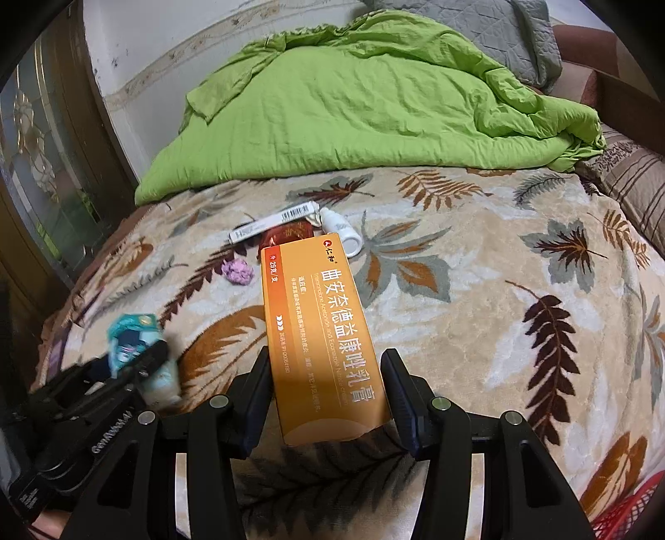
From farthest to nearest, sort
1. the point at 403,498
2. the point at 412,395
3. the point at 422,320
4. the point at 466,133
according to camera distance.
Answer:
the point at 466,133 → the point at 422,320 → the point at 403,498 → the point at 412,395

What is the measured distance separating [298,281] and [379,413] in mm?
73

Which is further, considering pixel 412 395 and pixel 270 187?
pixel 270 187

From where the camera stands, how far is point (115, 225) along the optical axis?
2.651 feet

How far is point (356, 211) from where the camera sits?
0.33 m

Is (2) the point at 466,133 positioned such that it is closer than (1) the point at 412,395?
No

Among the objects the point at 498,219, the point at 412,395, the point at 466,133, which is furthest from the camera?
the point at 466,133

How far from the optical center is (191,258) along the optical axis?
0.32 m

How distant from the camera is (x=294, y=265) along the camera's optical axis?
0.13 meters

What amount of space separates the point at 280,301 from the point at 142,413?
3.17 inches

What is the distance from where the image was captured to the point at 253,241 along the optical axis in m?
0.33

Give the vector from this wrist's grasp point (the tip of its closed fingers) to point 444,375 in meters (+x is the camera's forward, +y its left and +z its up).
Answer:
(0.028, -0.080, -0.025)

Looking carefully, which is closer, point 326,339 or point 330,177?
point 326,339

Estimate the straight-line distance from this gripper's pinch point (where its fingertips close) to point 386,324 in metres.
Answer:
0.09

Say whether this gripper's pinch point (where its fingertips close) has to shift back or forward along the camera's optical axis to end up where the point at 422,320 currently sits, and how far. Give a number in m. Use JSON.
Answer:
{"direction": "forward", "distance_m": 0.067}

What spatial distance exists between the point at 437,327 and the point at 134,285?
42.6 centimetres

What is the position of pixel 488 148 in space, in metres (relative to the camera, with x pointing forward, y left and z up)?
(0.369, -0.311, 0.268)

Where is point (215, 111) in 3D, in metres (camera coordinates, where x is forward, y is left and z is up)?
(0.479, 0.279, 0.436)

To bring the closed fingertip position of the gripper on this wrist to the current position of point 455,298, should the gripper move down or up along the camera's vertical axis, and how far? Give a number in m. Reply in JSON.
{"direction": "up", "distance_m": 0.027}

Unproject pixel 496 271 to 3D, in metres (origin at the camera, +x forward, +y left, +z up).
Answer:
(0.212, -0.165, 0.015)

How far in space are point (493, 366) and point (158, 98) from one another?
129.7 centimetres

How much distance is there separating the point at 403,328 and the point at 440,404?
12.3 centimetres

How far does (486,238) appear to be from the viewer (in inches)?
9.55

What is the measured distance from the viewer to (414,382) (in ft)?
0.29

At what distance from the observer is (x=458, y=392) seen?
145 mm

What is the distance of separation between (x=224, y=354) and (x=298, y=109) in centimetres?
51.3

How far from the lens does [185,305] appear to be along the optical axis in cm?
26.4
